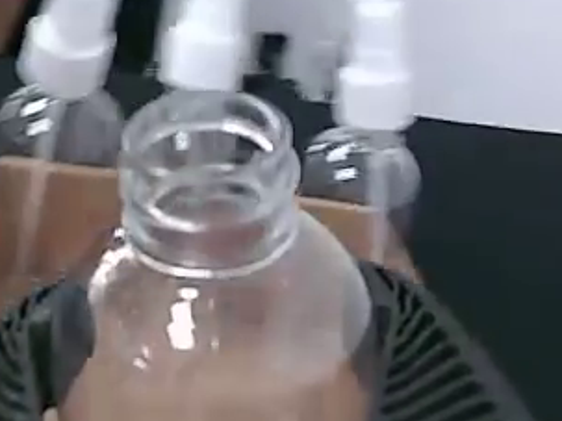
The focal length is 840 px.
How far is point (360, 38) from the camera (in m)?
0.299
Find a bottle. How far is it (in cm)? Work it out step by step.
Location: (217, 410)
Edge pixels: (98, 267), (370, 304)
Size in the image = sqrt((370 - 98)^2 + (304 - 267)^2) = 275 px
True size: about 3.6 cm
Depth = focal length * true size / size in the image = 840 * 3.6 / 275 = 11.0 cm
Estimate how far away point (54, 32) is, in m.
0.275
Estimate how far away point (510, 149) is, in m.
0.454
